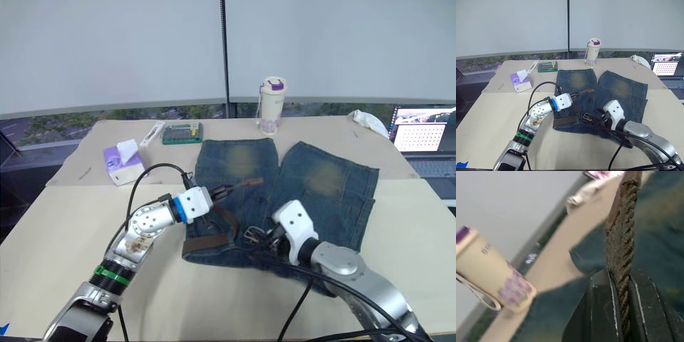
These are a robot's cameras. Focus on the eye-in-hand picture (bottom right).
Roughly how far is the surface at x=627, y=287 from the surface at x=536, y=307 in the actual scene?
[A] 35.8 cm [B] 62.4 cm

A

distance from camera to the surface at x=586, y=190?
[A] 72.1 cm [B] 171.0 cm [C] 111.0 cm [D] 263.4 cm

A

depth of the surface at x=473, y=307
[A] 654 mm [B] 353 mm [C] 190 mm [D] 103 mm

A

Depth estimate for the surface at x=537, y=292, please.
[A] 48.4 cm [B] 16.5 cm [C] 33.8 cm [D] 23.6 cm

A

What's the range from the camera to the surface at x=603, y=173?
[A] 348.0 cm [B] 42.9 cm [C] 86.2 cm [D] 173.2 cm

C

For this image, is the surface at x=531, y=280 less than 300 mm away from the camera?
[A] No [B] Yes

A

